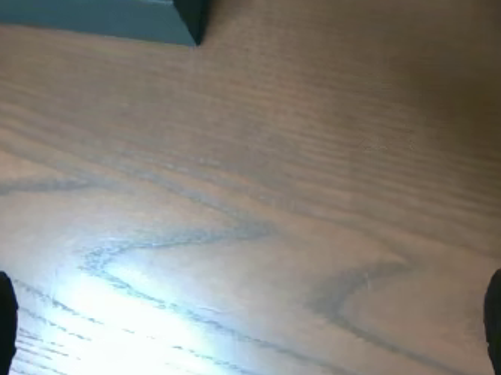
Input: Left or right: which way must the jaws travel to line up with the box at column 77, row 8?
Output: left
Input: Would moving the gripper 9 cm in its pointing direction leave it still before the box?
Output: yes
